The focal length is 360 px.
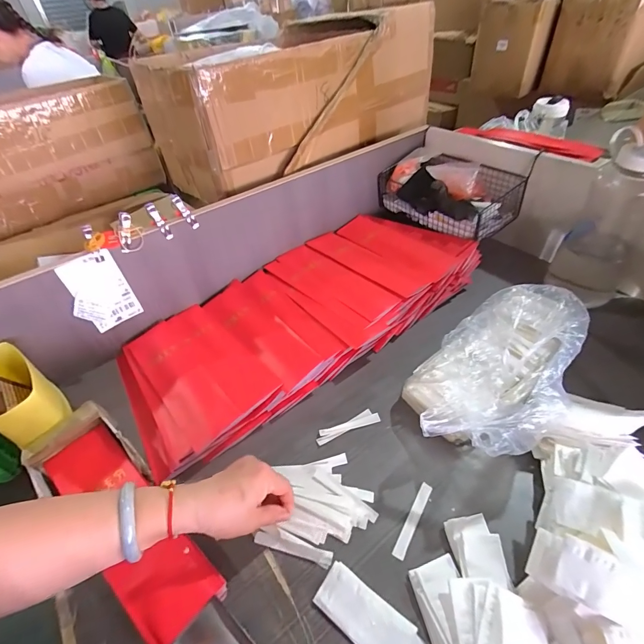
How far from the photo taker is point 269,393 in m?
0.514

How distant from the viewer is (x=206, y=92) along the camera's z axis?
57.8 centimetres

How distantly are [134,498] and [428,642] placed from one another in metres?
0.316

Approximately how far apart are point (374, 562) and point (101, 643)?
29.0cm

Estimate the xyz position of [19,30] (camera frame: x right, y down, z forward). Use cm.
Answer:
(-121.5, -117.2, 142.9)

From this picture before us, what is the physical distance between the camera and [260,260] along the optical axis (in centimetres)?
73.5

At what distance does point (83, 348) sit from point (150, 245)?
21.2 cm

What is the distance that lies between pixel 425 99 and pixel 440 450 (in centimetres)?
81.6

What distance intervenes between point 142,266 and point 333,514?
0.481m

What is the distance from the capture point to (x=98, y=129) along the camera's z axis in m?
0.978

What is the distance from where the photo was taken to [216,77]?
1.864 ft

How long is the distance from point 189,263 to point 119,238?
12.0 centimetres

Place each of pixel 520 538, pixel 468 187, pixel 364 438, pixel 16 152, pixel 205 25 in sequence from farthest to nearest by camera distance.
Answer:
pixel 205 25
pixel 16 152
pixel 468 187
pixel 364 438
pixel 520 538

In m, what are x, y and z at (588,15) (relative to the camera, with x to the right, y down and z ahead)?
(1.004, -1.155, 1.338)

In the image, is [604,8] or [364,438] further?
[604,8]

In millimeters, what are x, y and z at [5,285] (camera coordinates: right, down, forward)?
(-439, -50, 493)

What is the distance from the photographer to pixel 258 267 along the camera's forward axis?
28.96 inches

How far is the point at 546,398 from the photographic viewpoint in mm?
383

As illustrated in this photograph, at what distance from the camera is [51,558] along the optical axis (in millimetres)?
290

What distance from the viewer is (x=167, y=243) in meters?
0.599

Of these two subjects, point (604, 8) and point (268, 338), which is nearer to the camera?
point (268, 338)

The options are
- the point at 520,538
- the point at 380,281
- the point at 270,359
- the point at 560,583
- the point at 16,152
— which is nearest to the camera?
the point at 560,583

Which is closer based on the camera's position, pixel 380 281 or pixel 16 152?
pixel 380 281
